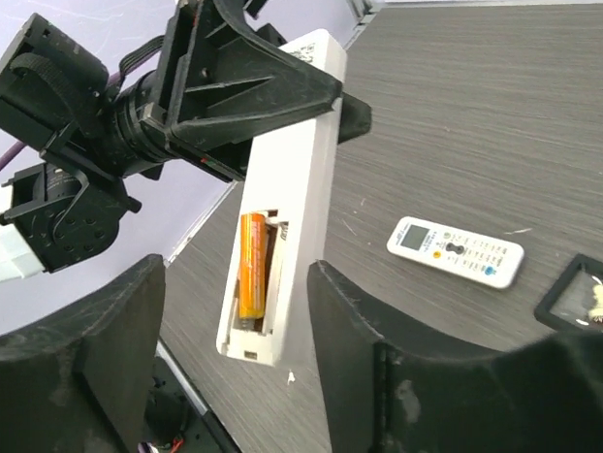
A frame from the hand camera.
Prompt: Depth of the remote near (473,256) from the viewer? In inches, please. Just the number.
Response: 16.6

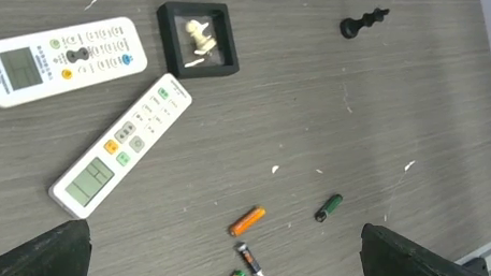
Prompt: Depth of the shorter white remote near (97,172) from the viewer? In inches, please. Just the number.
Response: 14.7

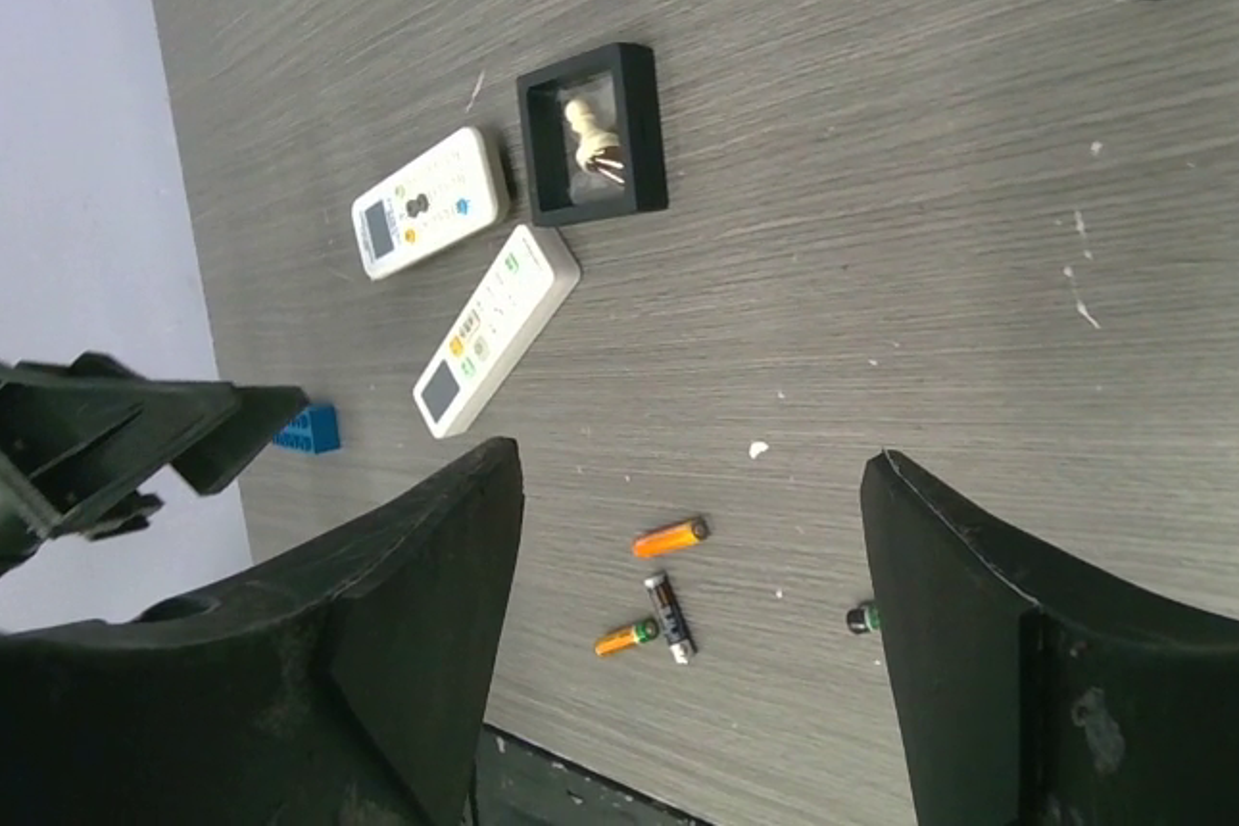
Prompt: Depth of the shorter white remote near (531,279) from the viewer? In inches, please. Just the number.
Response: 15.6

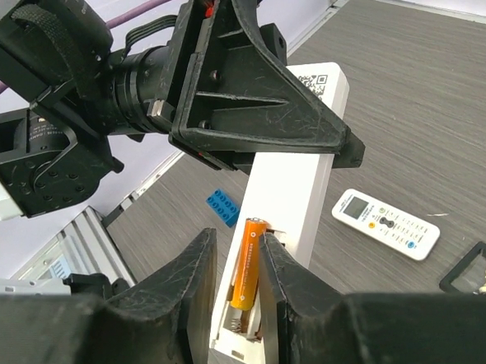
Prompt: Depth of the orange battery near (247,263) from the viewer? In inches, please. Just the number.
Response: 6.4

